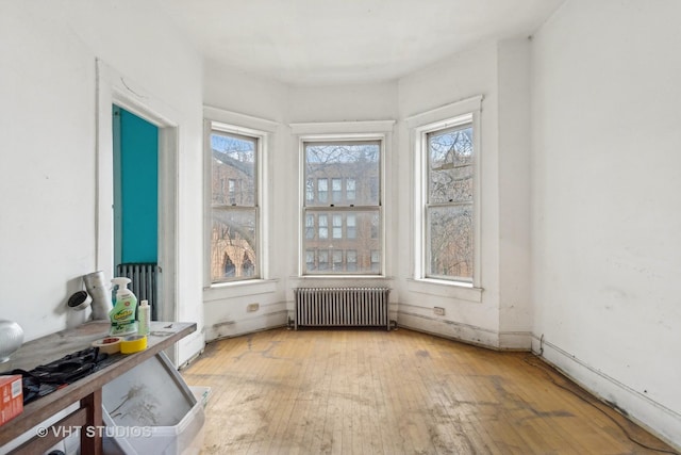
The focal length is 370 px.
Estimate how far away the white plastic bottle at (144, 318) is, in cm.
176.6
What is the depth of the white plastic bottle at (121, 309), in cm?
178.2
